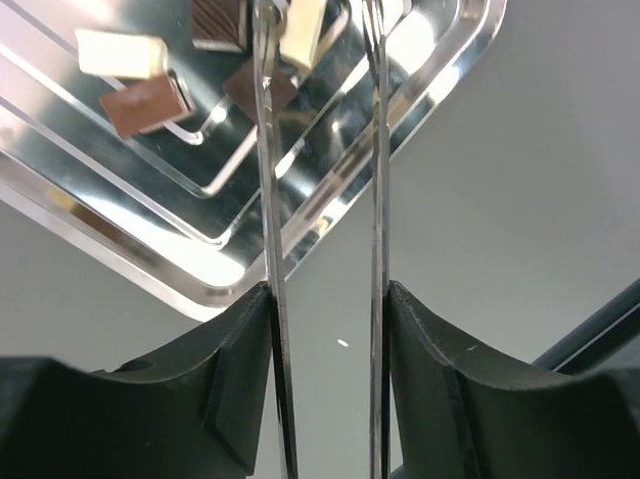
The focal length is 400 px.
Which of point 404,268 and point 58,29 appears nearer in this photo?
point 58,29

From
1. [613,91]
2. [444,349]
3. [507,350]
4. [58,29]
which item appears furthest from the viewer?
[507,350]

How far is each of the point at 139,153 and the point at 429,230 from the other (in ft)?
0.574

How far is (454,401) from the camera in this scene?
65 mm

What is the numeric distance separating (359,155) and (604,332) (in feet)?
0.764

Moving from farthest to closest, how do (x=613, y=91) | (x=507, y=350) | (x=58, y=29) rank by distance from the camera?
(x=507, y=350)
(x=613, y=91)
(x=58, y=29)

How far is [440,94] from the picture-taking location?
21.1cm

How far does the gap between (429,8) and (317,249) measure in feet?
0.477

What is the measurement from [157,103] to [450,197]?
0.558 feet

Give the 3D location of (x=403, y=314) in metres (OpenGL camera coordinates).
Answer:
(0.023, -0.021, -0.111)

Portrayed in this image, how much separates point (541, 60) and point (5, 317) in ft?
1.154

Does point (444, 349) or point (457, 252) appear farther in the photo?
point (457, 252)

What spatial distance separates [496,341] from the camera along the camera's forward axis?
0.282m

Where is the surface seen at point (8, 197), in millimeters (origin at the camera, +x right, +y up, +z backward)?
(-167, 22, -215)

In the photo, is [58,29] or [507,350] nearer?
[58,29]

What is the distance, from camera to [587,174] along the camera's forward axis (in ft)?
0.794

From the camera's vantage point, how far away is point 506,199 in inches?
9.61

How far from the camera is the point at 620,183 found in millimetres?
246

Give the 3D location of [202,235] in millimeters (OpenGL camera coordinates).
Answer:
(-69, 2, -238)

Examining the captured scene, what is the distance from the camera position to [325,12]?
202mm

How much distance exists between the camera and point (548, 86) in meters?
0.222

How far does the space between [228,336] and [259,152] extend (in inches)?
5.80

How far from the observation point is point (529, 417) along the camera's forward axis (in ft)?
0.152
